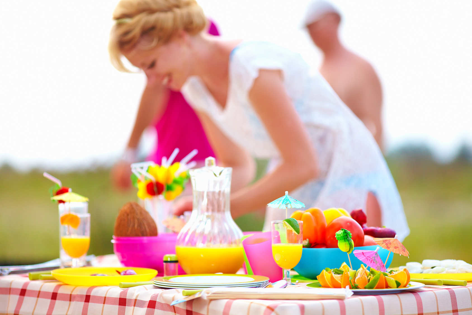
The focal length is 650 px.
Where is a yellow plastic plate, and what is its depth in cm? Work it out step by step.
Position in the image: (101, 280)
Edges: (52, 276), (157, 273)
Size in pixels = sqrt((157 - 52)^2 + (276 - 273)^2) = 105 px
Actual size ≈ 24.6 cm
Distance = focal length * actual size / size in pixels = 650 * 24.6 / 105 = 152.3 cm
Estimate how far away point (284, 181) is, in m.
2.184
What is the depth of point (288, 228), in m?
1.401
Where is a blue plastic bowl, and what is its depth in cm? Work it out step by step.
Position in the image: (332, 260)
Edges: (295, 266), (393, 253)
Size in pixels = sqrt((393 - 295)^2 + (266 - 253)^2) = 99 px
Actual size ≈ 22.6 cm
Distance = focal length * actual size / size in pixels = 650 * 22.6 / 99 = 148.4 cm
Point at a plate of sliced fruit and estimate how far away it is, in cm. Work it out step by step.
Position in the image: (366, 280)
Edges: (308, 284), (424, 284)
Size in pixels = 424 - 308 = 116 px
Actual size ≈ 23.9 cm
Distance = focal length * actual size / size in pixels = 650 * 23.9 / 116 = 133.9 cm
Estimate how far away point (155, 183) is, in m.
1.971
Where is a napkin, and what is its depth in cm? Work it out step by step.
Position in the image: (271, 293)
Edges: (172, 302), (351, 292)
Size in pixels = sqrt((351 - 172)^2 + (302 - 292)^2) = 179 px
Actual size ≈ 34.9 cm
Distance = focal length * actual size / size in pixels = 650 * 34.9 / 179 = 126.7 cm
